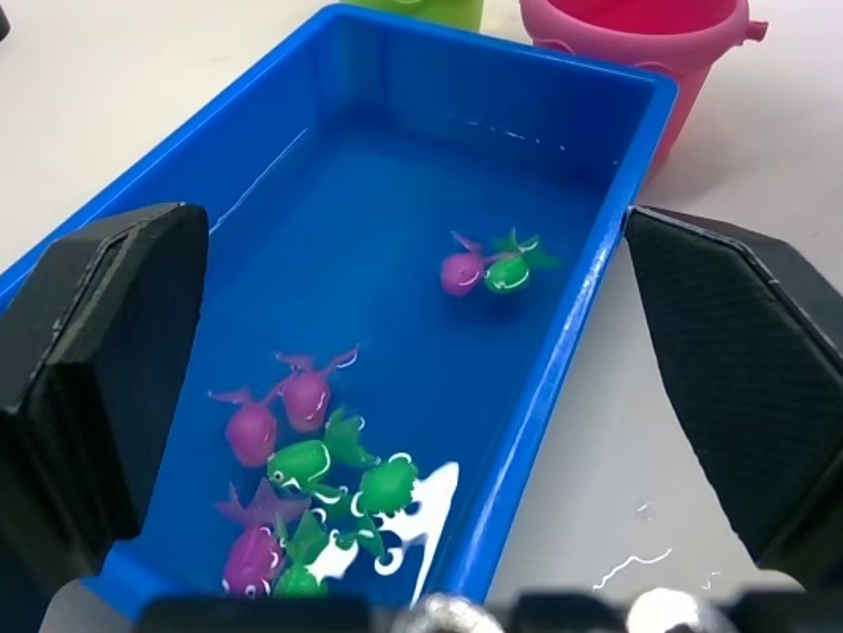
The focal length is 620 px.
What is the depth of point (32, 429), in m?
0.055
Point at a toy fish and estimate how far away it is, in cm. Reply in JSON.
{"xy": [301, 462], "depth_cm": 22.2}
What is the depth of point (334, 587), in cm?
20.3
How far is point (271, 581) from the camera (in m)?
0.201
